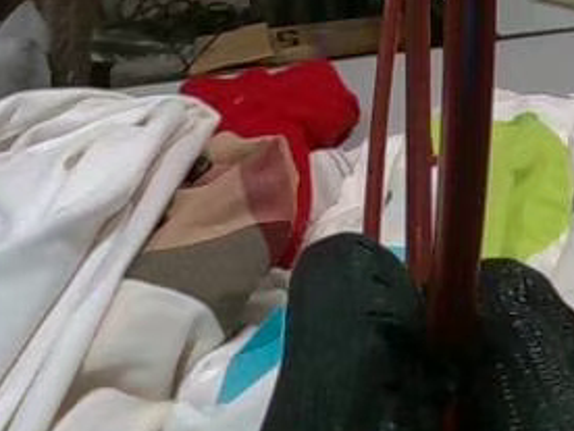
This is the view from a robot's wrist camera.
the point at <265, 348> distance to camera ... 19.3 cm
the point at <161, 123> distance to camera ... 31.0 cm
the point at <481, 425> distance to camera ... 6.7 cm
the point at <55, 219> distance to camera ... 25.4 cm
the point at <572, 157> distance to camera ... 37.9 cm
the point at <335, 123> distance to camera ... 53.8 cm
